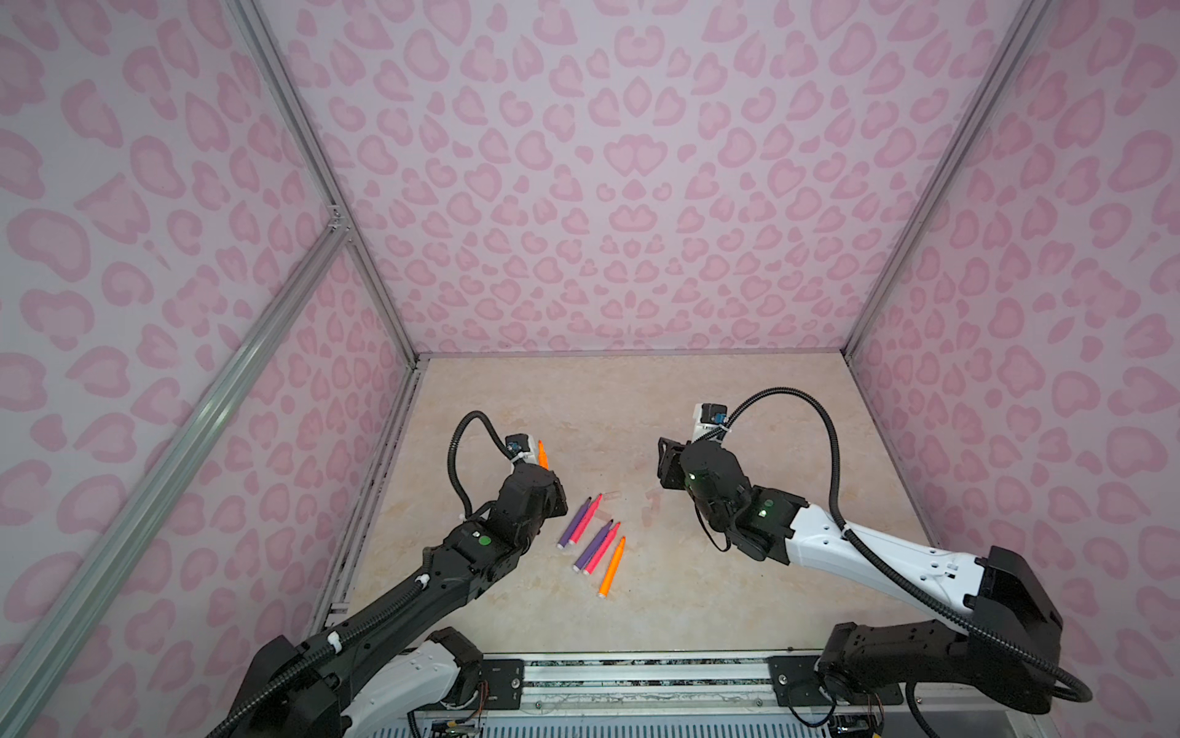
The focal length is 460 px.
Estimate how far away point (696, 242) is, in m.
1.030
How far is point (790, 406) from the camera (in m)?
1.121
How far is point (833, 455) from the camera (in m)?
0.605
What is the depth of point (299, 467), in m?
0.846
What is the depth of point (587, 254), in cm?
104.5
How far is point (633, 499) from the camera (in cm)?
96.3
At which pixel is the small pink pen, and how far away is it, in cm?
(582, 526), 91.8 cm
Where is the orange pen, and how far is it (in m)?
(616, 557), 0.879 m
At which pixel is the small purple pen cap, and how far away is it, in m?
(567, 536), 0.905 m
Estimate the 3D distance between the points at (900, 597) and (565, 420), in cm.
75.6
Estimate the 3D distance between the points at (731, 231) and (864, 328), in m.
0.478
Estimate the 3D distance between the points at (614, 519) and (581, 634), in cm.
21.9
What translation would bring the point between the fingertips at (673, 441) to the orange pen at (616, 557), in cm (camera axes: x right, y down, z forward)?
-9.8, 23.0, 7.7
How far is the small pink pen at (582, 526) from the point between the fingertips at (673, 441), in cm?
27.2
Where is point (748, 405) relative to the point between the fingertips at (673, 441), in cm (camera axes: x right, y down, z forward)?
8.9, -6.6, -13.8
